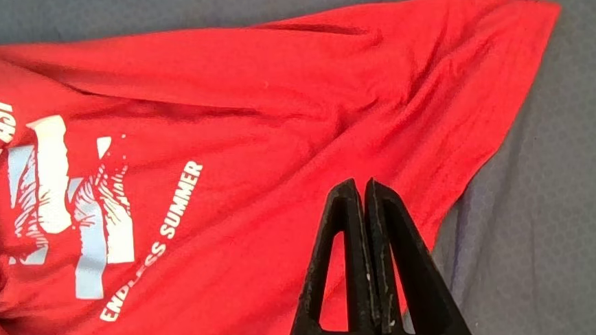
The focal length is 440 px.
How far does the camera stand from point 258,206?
1.006 ft

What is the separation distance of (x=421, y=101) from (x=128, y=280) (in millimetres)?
237

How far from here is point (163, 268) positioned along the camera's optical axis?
1.021ft

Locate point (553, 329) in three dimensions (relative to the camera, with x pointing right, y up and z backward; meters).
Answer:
(0.174, -0.110, -0.283)

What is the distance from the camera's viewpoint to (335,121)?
0.308 metres

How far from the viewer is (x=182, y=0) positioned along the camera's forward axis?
0.331m

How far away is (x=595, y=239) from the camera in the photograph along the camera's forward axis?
28.2 cm

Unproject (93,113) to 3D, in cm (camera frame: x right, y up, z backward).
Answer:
(-14.5, 3.8, -32.6)

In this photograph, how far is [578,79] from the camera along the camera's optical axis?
0.290m

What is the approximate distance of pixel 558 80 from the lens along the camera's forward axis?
11.47 inches

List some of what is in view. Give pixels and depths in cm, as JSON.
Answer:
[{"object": "shirt", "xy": [226, 156], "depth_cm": 31.5}]

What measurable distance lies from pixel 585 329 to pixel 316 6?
11.38 inches

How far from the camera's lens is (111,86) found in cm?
32.3

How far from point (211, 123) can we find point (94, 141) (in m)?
0.084

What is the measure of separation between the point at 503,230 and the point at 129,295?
26.2cm
